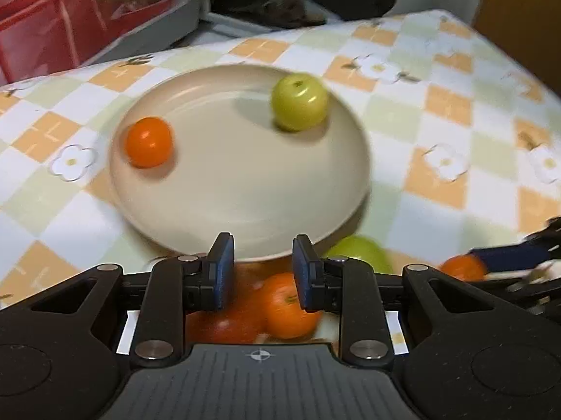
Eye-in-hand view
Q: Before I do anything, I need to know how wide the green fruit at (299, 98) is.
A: 5 cm
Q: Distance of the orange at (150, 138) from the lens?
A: 26 cm
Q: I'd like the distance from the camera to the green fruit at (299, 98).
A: 29 cm
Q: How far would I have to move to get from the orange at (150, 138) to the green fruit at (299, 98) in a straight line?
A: 12 cm
